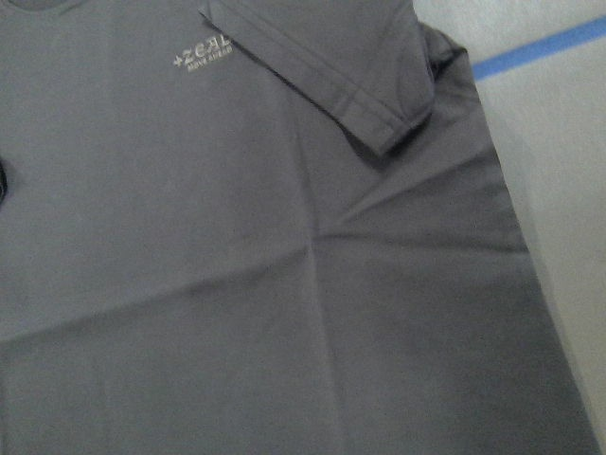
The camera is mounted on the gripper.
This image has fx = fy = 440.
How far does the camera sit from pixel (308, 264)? 25.3 cm
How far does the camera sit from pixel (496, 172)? 21.8 cm
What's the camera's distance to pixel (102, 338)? 30.3 cm
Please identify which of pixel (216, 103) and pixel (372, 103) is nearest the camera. pixel (372, 103)
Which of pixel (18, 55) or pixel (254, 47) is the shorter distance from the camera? pixel (254, 47)
